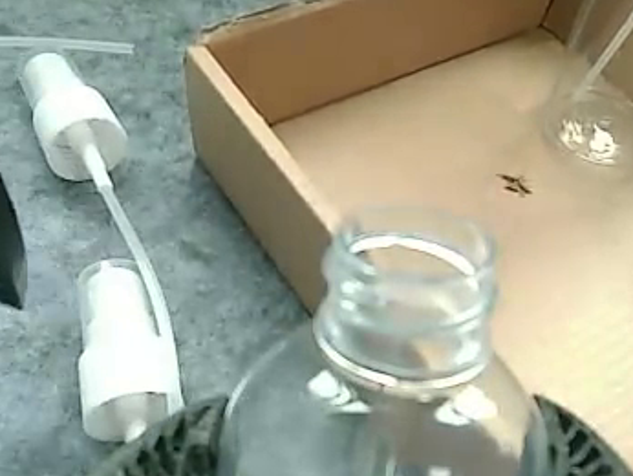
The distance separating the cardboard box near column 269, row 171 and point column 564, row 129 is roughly 10.9 centimeters.
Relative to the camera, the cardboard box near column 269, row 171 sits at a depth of 21.0 centimeters.
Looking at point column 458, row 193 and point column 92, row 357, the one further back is point column 458, row 193.
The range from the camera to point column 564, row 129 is 26.6 centimeters.
